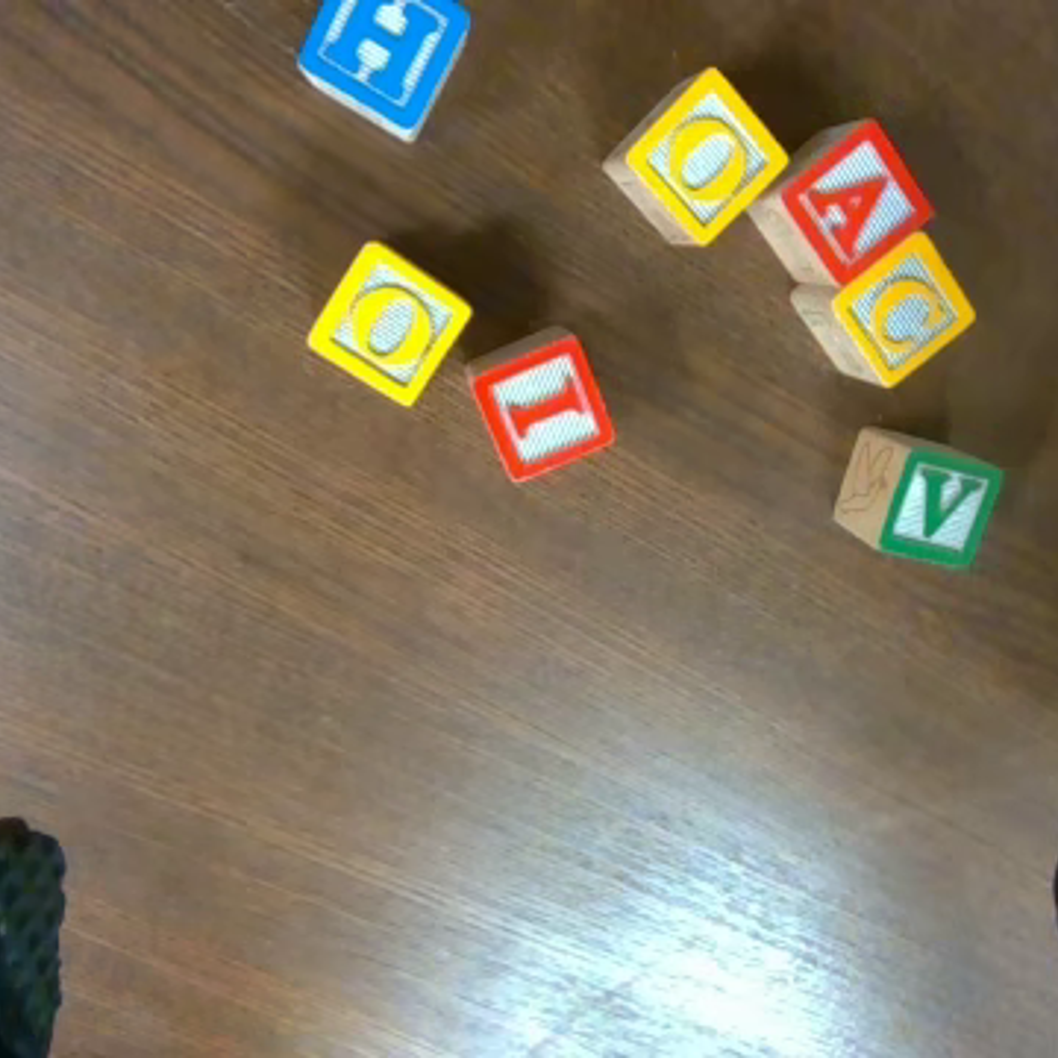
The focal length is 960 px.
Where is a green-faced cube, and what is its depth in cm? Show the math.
Location: (918, 498)
Opposite edges: (849, 477), (985, 523)
Size in pixels = √((985 - 849)² + (523 - 477)²) = 144 px
Real size ≈ 3.9 cm
Distance from the camera = focal length · real size / size in pixels = 960 · 3.9 / 144 = 26.0 cm
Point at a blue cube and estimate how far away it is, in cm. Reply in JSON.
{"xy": [383, 48], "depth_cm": 21.7}
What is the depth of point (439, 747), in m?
0.304
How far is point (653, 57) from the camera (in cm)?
25.2
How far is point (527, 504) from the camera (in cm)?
28.4
